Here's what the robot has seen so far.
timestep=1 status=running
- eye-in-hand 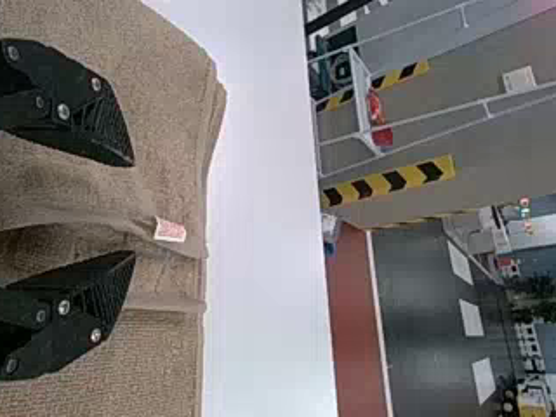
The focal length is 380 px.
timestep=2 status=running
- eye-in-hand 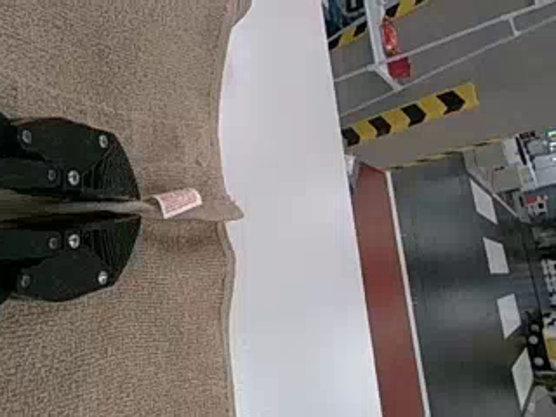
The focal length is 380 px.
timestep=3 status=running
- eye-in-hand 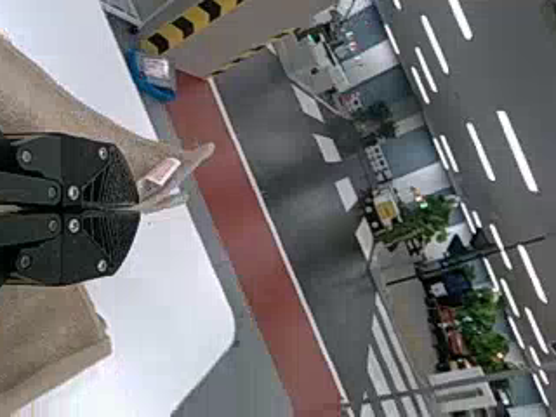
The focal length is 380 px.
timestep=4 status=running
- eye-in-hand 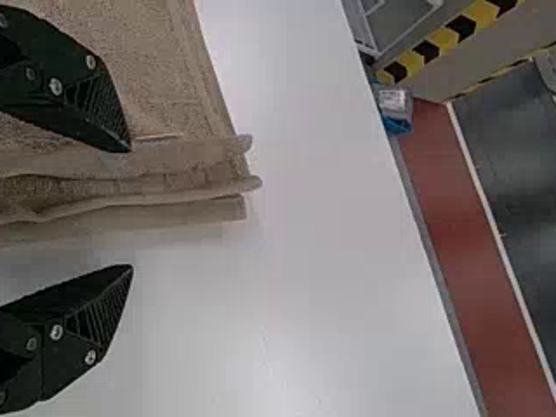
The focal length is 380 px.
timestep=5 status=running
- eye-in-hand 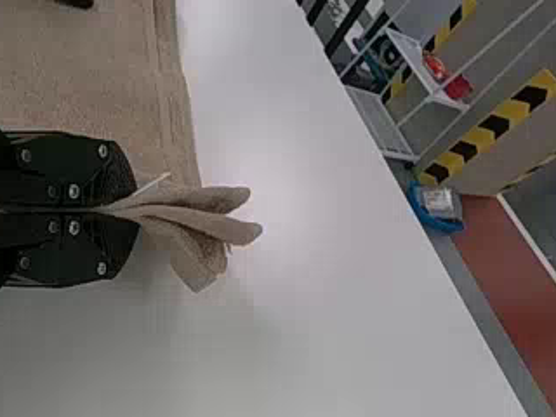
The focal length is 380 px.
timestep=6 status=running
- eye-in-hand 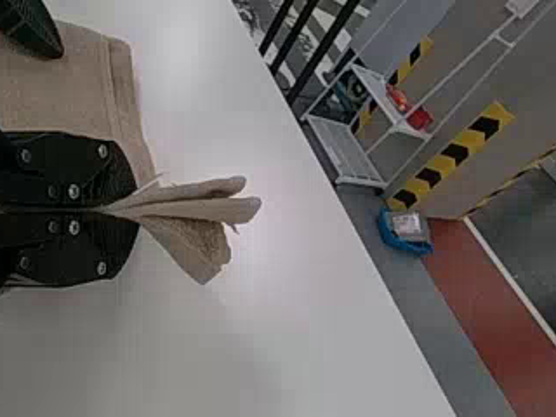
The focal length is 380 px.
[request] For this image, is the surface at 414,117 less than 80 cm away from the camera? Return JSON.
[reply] {"result": false}
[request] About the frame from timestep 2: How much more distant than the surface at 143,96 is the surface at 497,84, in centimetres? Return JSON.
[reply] {"result_cm": 156.4}
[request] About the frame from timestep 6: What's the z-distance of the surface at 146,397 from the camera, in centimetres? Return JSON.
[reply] {"result_cm": 24.0}
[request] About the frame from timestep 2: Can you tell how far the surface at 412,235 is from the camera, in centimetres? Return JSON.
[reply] {"result_cm": 327.2}
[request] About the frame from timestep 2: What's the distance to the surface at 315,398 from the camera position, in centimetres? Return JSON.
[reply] {"result_cm": 31.7}
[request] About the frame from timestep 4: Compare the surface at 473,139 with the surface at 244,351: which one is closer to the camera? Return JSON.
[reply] {"result": "surface at 244,351"}
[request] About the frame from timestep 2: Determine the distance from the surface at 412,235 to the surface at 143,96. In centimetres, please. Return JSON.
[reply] {"result_cm": 329.2}
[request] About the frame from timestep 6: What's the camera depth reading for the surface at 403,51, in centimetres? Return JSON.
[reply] {"result_cm": 232.2}
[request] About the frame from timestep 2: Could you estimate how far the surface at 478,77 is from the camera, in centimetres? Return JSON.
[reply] {"result_cm": 184.0}
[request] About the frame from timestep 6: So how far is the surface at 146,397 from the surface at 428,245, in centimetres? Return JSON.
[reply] {"result_cm": 206.2}
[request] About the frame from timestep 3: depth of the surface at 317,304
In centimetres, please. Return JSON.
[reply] {"result_cm": 345.0}
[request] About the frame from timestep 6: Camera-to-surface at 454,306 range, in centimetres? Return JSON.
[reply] {"result_cm": 205.3}
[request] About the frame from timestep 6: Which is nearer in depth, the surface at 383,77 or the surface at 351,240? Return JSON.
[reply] {"result": "surface at 351,240"}
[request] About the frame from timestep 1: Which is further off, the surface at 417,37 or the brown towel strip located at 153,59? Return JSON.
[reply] {"result": "surface at 417,37"}
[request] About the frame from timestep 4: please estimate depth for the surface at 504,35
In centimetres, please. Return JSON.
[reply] {"result_cm": 197.7}
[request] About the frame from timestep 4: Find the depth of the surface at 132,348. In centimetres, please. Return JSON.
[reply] {"result_cm": 20.6}
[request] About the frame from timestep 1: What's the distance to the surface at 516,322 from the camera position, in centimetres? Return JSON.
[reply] {"result_cm": 1289.9}
